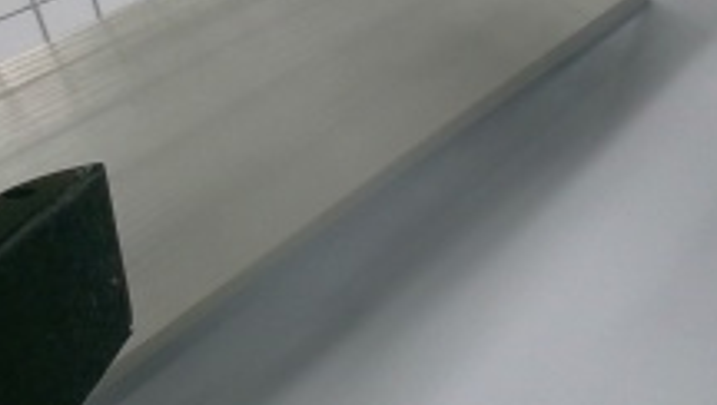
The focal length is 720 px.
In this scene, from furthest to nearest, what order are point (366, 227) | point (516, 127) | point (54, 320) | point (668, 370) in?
point (516, 127)
point (366, 227)
point (668, 370)
point (54, 320)

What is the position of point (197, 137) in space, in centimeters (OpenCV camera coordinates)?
(-6.3, -2.6, 29.1)

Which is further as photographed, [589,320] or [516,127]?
[516,127]

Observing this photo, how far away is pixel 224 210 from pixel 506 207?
11.2cm

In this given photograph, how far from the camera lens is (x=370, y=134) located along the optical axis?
294mm

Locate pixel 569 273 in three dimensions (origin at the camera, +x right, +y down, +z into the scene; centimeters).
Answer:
(8.2, 2.8, 27.3)

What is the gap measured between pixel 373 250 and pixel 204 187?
2.67 inches

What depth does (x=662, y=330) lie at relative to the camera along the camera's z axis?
25.8 centimetres

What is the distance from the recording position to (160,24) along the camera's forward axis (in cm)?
33.3

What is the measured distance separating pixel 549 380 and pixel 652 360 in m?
0.04

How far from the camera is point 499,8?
0.35 meters

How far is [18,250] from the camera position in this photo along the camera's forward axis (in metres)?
0.07

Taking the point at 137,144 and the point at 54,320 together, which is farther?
the point at 137,144

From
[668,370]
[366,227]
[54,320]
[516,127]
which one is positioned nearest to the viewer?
[54,320]

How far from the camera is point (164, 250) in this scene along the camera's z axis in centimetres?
25.6

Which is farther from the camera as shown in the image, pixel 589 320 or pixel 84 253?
pixel 589 320

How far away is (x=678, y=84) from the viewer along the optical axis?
1.134 feet

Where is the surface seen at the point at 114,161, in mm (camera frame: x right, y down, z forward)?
(-92, -16, 281)

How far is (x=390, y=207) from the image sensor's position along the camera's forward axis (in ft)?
0.95

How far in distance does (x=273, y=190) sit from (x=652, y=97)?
0.19 m

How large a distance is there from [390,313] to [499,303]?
41 millimetres

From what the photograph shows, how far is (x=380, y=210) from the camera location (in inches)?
11.43

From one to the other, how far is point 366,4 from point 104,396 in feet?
0.70
